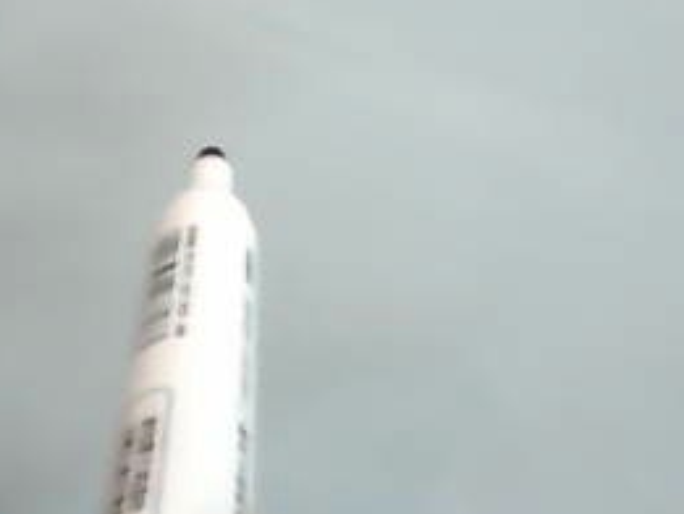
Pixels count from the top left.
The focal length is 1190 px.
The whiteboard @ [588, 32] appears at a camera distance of 32.1 cm.
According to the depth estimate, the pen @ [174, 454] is 11.9 cm from the camera.
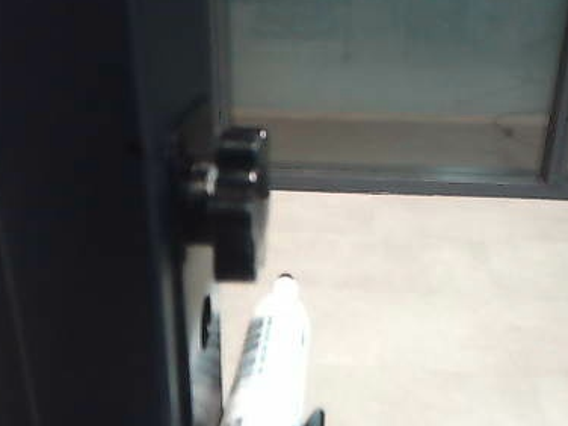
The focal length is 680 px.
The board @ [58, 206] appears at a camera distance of 8.0 cm.
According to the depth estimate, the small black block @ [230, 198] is 9.0 cm from the camera.
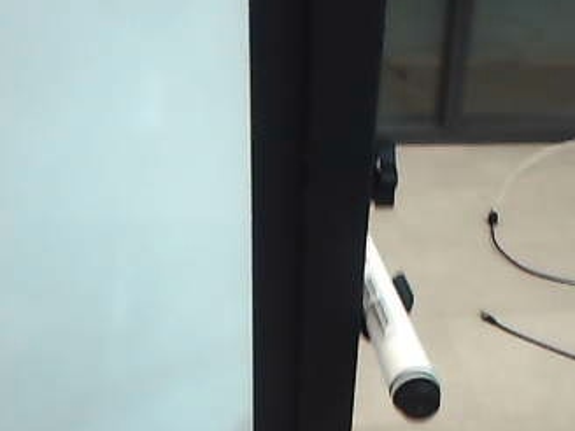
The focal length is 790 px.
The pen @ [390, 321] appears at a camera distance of 26.4 cm.
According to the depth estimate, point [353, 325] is 27.3 cm from the camera.
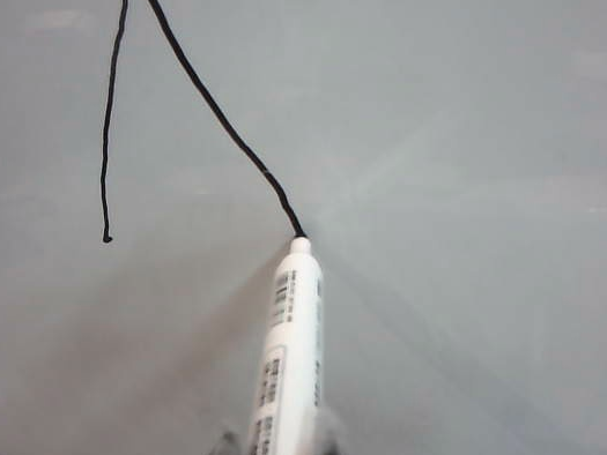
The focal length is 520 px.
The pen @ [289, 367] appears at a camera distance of 11.8 cm.
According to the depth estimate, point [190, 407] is 25.6 cm from the camera.
